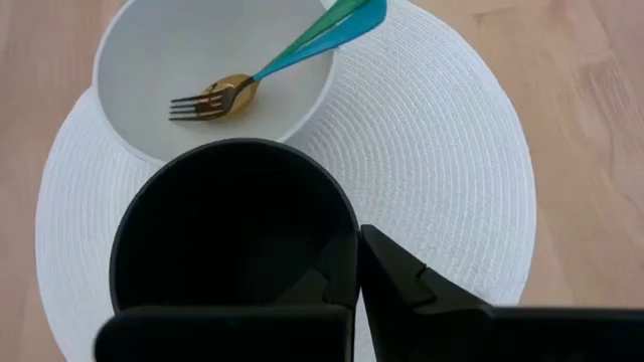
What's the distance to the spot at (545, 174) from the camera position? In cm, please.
Maybe 21.9 centimetres.
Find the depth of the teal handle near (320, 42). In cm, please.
It's roughly 17.9 centimetres from the lens.
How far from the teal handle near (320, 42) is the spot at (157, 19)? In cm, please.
Approximately 11.2 centimetres.
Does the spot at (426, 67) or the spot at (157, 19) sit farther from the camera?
Probably the spot at (426, 67).
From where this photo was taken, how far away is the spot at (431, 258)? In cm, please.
Close to 21.1 centimetres.
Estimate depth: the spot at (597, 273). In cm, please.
Roughly 20.2 centimetres from the viewpoint.
